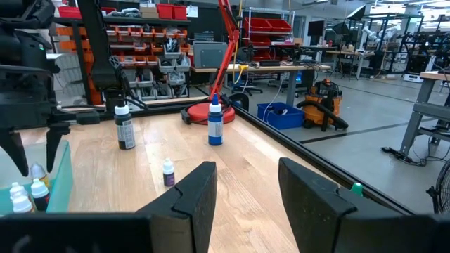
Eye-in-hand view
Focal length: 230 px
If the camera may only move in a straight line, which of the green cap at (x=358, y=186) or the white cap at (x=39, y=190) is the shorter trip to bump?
the green cap

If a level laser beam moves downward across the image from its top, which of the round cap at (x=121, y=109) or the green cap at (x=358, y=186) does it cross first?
the round cap

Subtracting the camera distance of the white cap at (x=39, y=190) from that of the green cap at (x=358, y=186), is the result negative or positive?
negative

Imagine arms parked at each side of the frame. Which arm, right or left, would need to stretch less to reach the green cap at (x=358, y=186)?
right

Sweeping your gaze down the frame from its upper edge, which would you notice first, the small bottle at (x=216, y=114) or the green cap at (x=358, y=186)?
the small bottle

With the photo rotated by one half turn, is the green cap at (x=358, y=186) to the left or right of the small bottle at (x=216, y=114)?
left

